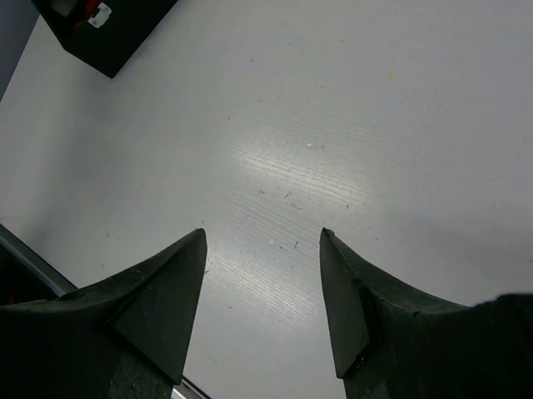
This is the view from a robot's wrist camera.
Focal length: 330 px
Prompt: Does the black box @ (125,22) lie on the left-hand or right-hand side of the gripper?
Response: left

Prompt: Along the gripper's pointing direction, would the black box @ (125,22) lie beyond a 70 cm advance? True or false?
Response: false

